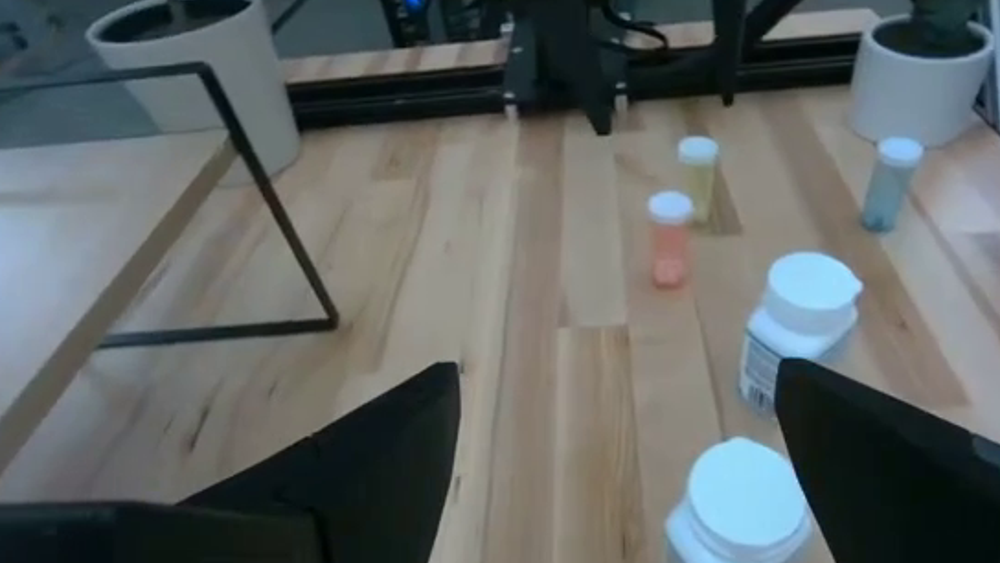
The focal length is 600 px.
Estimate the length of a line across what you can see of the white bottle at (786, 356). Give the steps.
Actual span ≈ 9.0 cm
Edges: (762, 413), (830, 255)
Span in the image = √((830 − 762)² + (413 − 255)²) = 172 px
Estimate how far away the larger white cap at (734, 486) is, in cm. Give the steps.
Actual span ≈ 3.8 cm
Edges: (703, 455), (787, 539)
Span in the image = √((787 − 703)² + (539 − 455)²) = 119 px
Depth = focal length × actual span / span in the image = 600 × 3.8 / 119 = 19.2 cm
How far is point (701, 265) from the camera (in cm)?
41.2
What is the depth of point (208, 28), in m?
0.452
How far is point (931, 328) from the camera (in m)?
0.354
